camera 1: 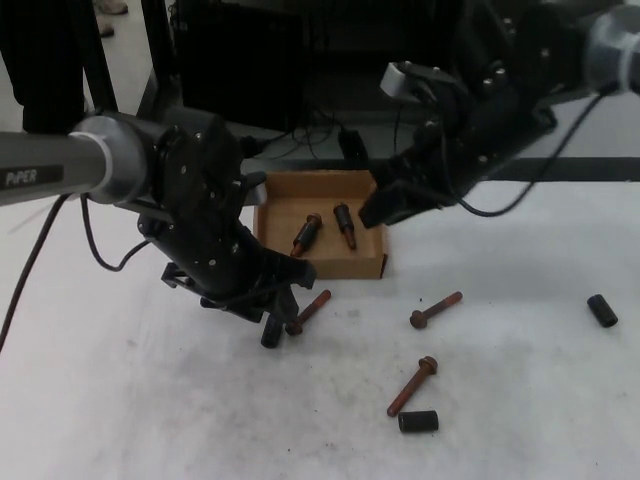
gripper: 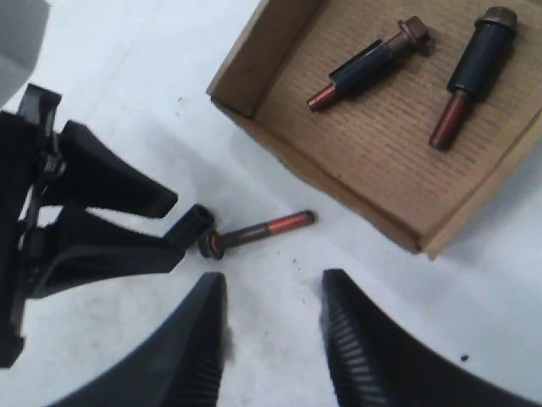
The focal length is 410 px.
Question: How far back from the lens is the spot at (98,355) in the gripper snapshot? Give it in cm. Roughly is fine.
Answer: 30 cm.

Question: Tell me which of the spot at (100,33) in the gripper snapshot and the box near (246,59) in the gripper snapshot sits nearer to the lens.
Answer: The box near (246,59) in the gripper snapshot.

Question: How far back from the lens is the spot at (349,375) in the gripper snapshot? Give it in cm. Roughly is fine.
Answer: 9 cm.

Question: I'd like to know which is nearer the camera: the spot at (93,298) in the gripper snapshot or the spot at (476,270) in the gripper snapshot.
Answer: The spot at (476,270) in the gripper snapshot.

